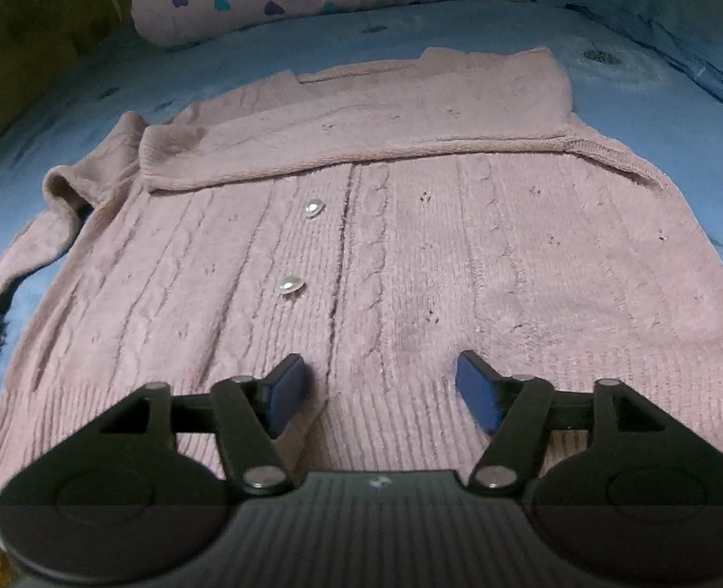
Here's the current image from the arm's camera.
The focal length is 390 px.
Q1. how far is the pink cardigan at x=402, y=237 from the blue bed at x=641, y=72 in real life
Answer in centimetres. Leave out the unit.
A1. 39.8

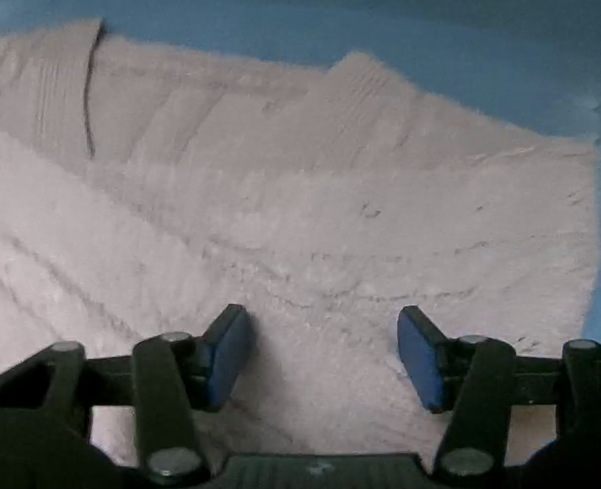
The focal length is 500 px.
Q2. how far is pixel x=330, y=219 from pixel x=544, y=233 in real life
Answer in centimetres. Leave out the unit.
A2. 8.7

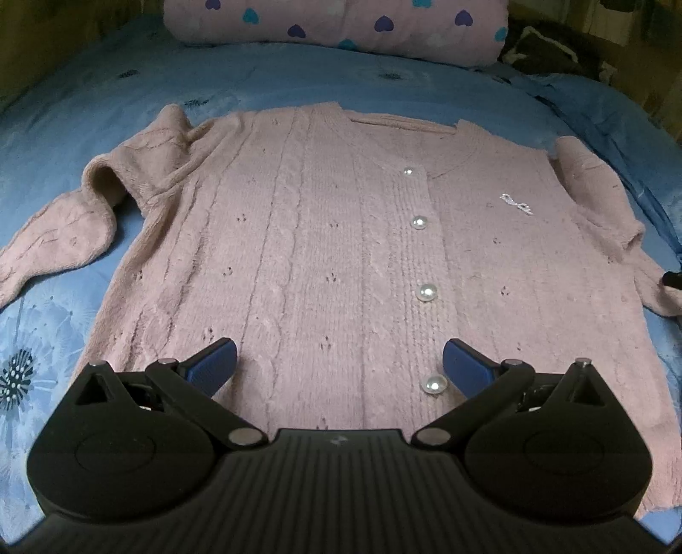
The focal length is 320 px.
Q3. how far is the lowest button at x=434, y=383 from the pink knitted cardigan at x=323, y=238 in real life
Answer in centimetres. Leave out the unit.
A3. 12.5

